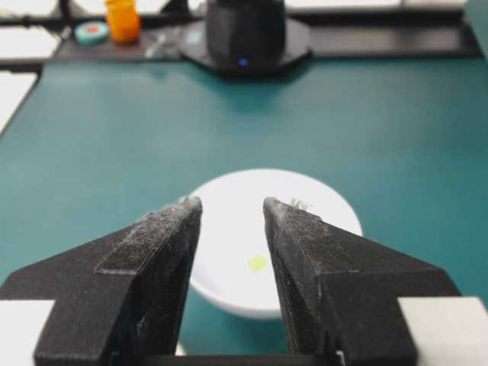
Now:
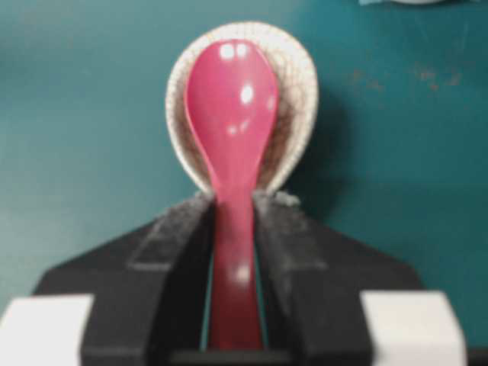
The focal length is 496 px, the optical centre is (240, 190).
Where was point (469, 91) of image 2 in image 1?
out of view
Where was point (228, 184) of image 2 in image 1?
out of view
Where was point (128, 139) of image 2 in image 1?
out of view
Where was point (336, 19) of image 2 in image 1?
[214, 322]
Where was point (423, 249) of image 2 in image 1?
out of view
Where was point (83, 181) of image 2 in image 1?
out of view
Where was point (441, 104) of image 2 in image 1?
out of view
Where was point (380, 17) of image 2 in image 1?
[240, 323]
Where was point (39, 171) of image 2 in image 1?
out of view
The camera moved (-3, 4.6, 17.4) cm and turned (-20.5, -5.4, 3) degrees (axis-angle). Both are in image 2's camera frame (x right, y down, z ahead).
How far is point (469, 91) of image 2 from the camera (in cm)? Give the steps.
Match in image 1: out of view, so can't triangulate
Depth by eye ~ 22.3 cm
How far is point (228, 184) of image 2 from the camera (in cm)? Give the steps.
Match in image 1: out of view, so can't triangulate
Depth by eye ~ 17.0 cm
